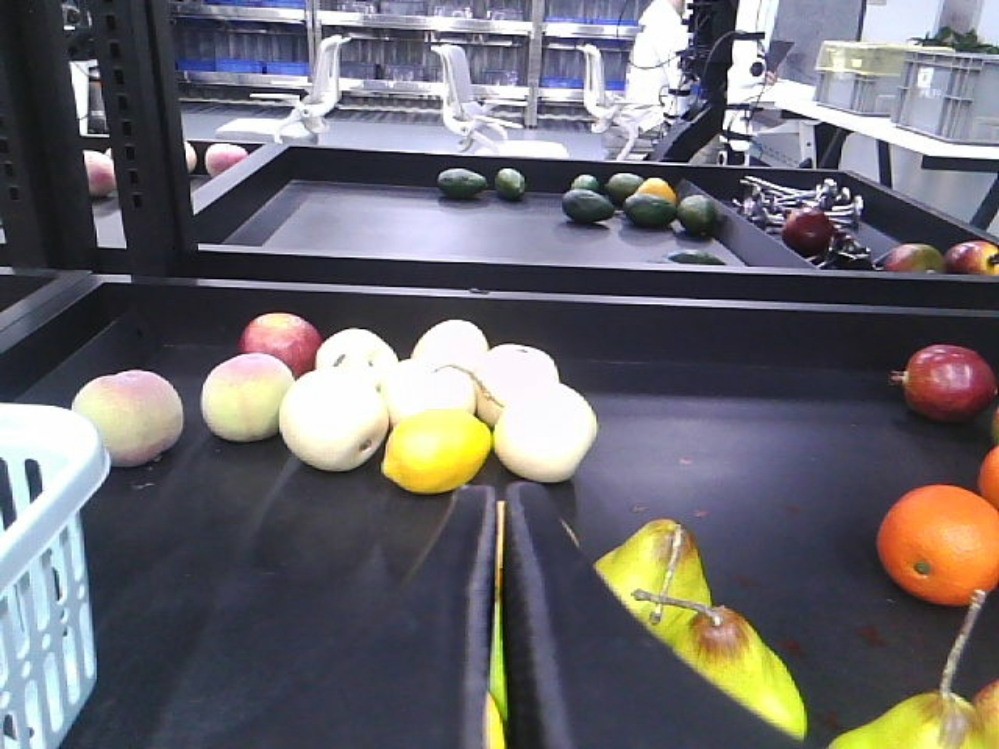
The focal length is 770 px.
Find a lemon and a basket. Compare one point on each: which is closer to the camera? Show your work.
Lemon: at (439, 448), depth ≈ 58.6 cm
Basket: at (53, 456), depth ≈ 38.6 cm
Comparison: 38.6 < 58.6
Closer: basket
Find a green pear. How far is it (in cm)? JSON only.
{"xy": [657, 560], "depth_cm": 43.2}
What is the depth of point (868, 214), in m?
1.458
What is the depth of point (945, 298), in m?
0.941
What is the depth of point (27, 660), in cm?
34.2
